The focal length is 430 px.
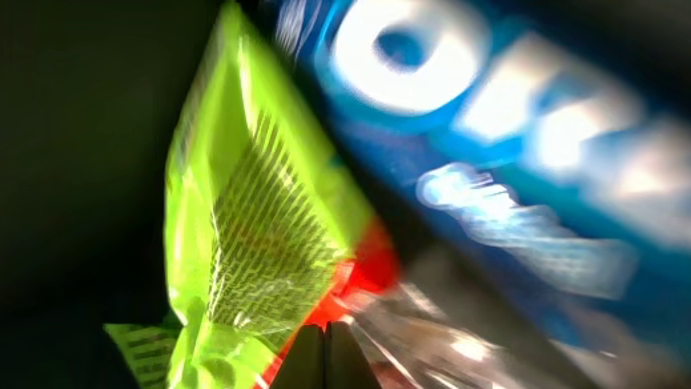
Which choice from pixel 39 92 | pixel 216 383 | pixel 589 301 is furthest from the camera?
pixel 216 383

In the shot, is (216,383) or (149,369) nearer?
(216,383)

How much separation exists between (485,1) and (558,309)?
5.4 cm

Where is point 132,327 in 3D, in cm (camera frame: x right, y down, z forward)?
(-7.7, 4.8, 15.0)

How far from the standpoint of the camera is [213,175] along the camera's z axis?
0.099m

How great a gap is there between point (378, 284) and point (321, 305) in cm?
1.5

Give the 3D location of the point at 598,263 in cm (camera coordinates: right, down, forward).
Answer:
(3.9, 1.1, 6.9)

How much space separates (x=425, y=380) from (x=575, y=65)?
6.5 centimetres

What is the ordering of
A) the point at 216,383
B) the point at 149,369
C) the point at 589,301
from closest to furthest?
1. the point at 589,301
2. the point at 216,383
3. the point at 149,369

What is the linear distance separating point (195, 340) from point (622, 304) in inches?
3.81

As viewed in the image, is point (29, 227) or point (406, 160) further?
point (29, 227)

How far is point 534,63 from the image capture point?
71mm

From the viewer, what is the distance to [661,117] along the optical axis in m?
0.066

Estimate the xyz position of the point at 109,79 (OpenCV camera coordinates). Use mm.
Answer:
(-59, -29, 104)

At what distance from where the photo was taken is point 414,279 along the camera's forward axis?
0.294ft

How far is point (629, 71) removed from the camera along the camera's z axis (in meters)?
0.074

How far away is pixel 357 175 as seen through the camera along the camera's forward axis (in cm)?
8.9

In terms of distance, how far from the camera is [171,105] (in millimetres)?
126

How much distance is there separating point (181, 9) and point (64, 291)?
11.1cm

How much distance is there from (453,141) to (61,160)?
0.101 metres

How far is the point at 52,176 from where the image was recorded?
0.367 feet

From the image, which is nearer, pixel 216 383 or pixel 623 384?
pixel 623 384

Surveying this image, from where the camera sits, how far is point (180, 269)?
0.113 meters
